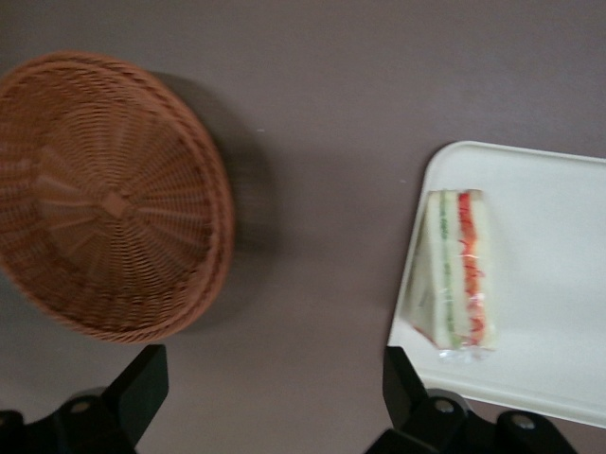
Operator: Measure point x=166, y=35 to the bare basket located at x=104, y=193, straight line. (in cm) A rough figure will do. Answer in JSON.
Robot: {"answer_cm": 18}
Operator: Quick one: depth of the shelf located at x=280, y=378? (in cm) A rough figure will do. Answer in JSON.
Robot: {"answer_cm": null}
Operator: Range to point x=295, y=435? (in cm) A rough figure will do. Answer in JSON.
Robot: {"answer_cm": 46}
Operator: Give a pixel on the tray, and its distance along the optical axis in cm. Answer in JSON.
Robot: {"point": [559, 274], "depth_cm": 35}
